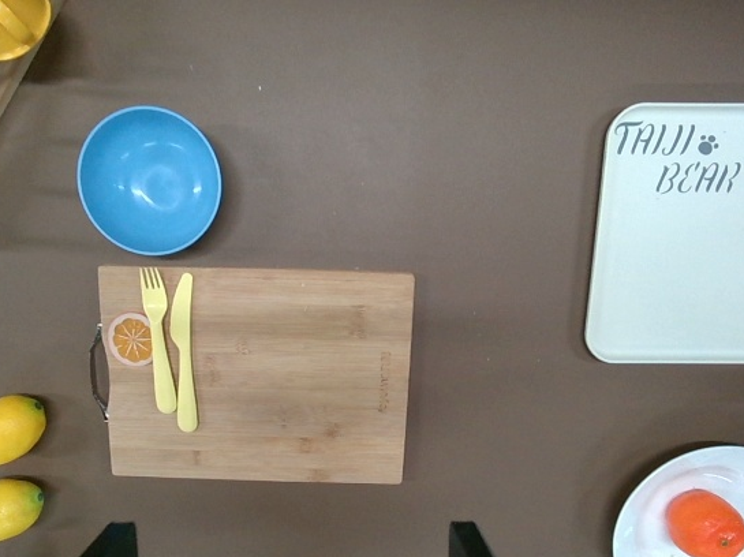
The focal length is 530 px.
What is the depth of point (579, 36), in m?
0.51
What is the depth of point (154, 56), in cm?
51.7
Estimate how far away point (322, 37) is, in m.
0.51
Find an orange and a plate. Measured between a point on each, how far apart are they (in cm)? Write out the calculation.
Orange: pixel (707, 526), depth ~ 56.1 cm
Plate: pixel (658, 553), depth ~ 61.6 cm
Gap in the image plane ~ 5.5 cm
Depth gap = 61.6 - 56.1 = 5.5 cm
Total distance = sqrt(gap in the image plane**2 + depth gap**2) = sqrt(5.5**2 + 5.5**2) = 7.8 cm
